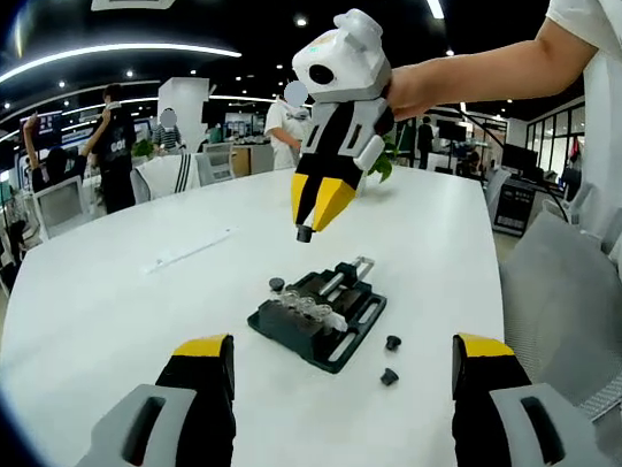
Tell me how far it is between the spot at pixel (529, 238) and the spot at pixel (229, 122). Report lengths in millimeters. Approximately 6650 millimeters.
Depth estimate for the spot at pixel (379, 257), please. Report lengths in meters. Approximately 0.47 meters.
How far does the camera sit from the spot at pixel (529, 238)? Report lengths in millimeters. Approximately 333 millimeters.
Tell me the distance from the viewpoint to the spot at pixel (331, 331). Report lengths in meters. Approximately 0.25 meters.
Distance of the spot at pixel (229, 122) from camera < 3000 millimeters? No.
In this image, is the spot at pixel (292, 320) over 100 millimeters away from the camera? Yes.
